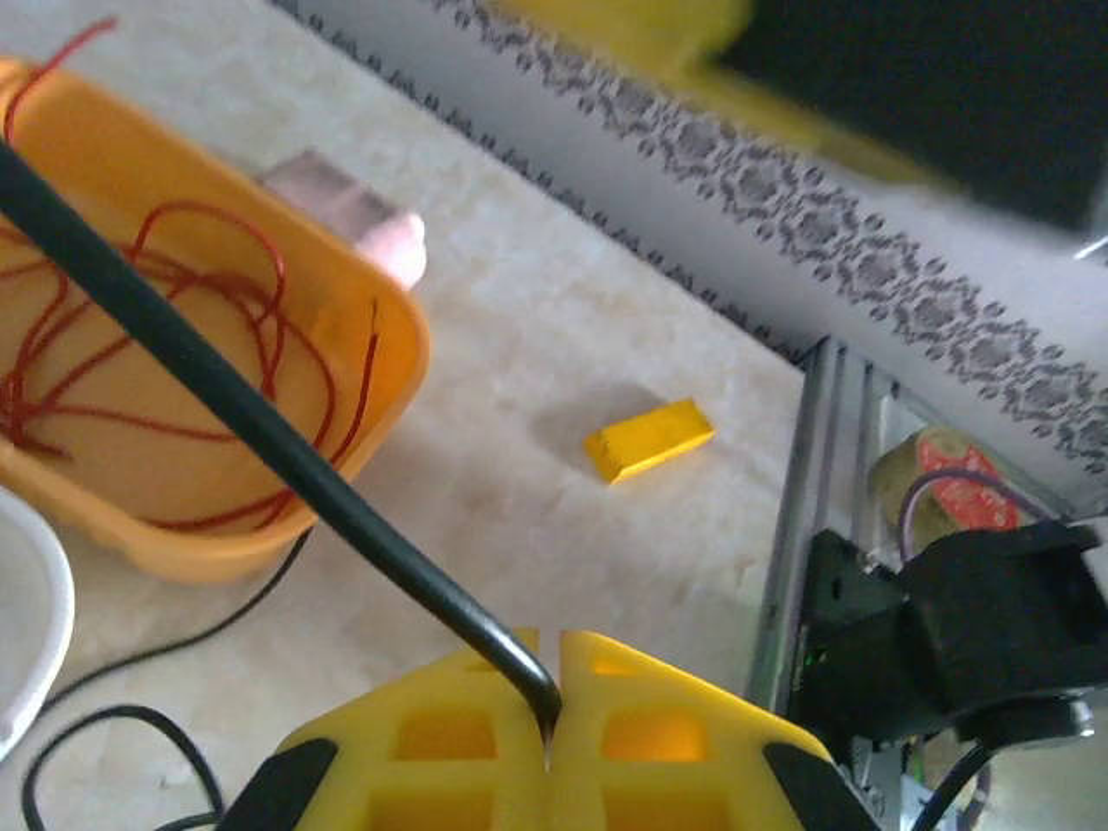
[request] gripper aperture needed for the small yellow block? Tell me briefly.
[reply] 3.1 cm or so.
